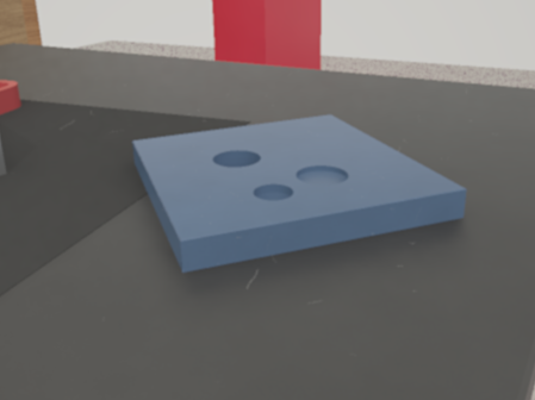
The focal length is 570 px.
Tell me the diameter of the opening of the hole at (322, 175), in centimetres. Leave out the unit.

2.8

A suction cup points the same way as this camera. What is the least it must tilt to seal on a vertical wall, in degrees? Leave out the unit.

25

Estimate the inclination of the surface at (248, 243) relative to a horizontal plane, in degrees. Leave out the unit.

90

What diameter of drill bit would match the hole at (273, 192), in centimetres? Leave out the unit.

2.0

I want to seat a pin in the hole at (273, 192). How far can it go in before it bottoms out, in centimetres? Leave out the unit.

0.5

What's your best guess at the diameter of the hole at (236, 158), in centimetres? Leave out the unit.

2.9

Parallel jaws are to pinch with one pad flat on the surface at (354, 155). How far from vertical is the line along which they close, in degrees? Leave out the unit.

0

